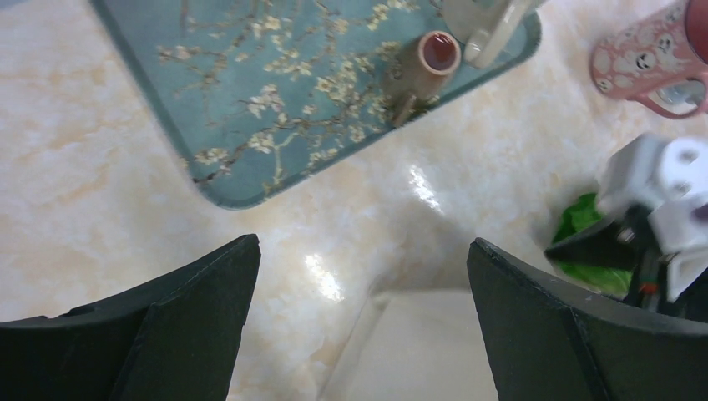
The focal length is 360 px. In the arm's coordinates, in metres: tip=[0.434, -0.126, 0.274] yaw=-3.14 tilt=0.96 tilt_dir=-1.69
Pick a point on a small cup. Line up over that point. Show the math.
Small cup: pixel (421, 70)
Where the gripper would land: (318, 237)
Offset right in the picture ≈ 0.086 m
Offset up in the picture ≈ 0.156 m
Picture right, in the arm's axes = (cos(yaw), sin(yaw)) = (cos(-3.14), sin(-3.14)) = (-1.000, -0.002)
Picture up, in the arm's axes = (-sin(yaw), cos(yaw)) = (0.002, -1.000)
Move = offset right * picture right + offset up * picture up = 0.086 * (-1.000, -0.002) + 0.156 * (0.002, -1.000) = (-0.086, -0.156) m
New position = tip + move = (0.434, -0.126) + (-0.086, -0.156) = (0.348, -0.282) m
Length of the move = sqrt((-0.086)^2 + (-0.156)^2) = 0.178 m
Already lined up (within 0.02 m)? 0.178 >= 0.02, so no
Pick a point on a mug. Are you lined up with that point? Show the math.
Mug: pixel (649, 58)
Where the gripper would land: (318, 237)
Offset right in the picture ≈ 0.360 m
Offset up in the picture ≈ 0.200 m
Picture right, in the arm's axes = (cos(yaw), sin(yaw)) = (cos(-3.14), sin(-3.14)) = (-1.000, -0.002)
Picture up, in the arm's axes = (-sin(yaw), cos(yaw)) = (0.002, -1.000)
Move = offset right * picture right + offset up * picture up = 0.360 * (-1.000, -0.002) + 0.200 * (0.002, -1.000) = (-0.360, -0.201) m
New position = tip + move = (0.434, -0.126) + (-0.360, -0.201) = (0.074, -0.327) m
Length of the move = sqrt((-0.360)^2 + (-0.201)^2) = 0.412 m
Lined up (within 0.02 m)? 0.412 >= 0.02, so no
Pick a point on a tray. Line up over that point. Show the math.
Tray: pixel (256, 71)
Where the gripper would land: (318, 237)
Offset right in the picture ≈ -0.070 m
Offset up in the picture ≈ 0.176 m
Picture right, in the arm's axes = (cos(yaw), sin(yaw)) = (cos(-3.14), sin(-3.14)) = (-1.000, -0.002)
Picture up, in the arm's axes = (-sin(yaw), cos(yaw)) = (0.002, -1.000)
Move = offset right * picture right + offset up * picture up = -0.070 * (-1.000, -0.002) + 0.176 * (0.002, -1.000) = (0.070, -0.176) m
New position = tip + move = (0.434, -0.126) + (0.070, -0.176) = (0.504, -0.302) m
Length of the move = sqrt(0.070^2 + (-0.176)^2) = 0.189 m
Already lined up (within 0.02 m)? 0.189 >= 0.02, so no
